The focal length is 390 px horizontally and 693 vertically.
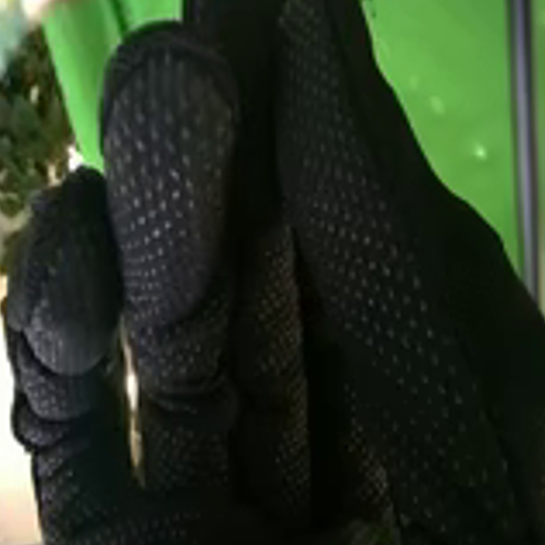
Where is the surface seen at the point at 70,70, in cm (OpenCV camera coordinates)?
(-67.8, -38.2, 123.6)

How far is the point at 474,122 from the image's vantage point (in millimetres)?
1176

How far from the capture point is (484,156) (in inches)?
47.08

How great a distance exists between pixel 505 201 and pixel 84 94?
1.34 m

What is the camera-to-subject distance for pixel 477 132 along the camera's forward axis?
1183 mm

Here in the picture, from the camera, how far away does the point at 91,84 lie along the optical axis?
1251 millimetres

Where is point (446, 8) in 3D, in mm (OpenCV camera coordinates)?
(472, -407, 1110)

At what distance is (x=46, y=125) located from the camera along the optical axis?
8.304ft

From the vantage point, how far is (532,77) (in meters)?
0.37

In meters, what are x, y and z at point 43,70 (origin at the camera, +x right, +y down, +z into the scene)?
(-1.559, -0.773, 2.476)

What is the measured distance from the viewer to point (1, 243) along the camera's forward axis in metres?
2.68

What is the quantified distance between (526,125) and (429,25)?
832 millimetres

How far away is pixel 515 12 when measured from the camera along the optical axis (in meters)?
0.36

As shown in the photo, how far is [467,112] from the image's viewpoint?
1172mm

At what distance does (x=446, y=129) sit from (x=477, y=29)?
0.542 ft
